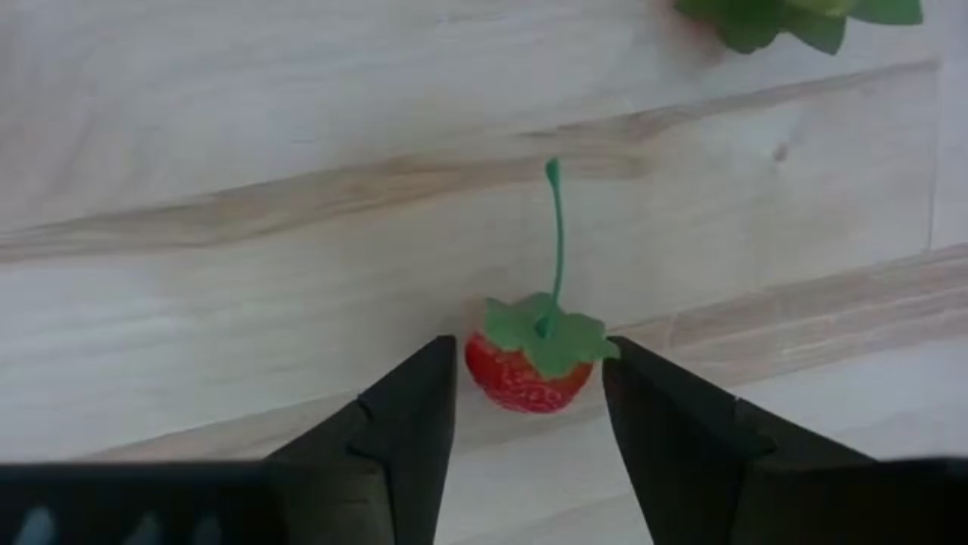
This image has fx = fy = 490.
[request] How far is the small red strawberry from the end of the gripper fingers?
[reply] 1.5 cm
